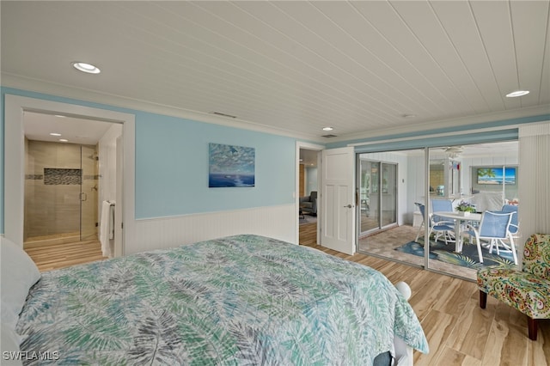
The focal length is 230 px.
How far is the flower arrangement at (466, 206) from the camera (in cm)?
472.1
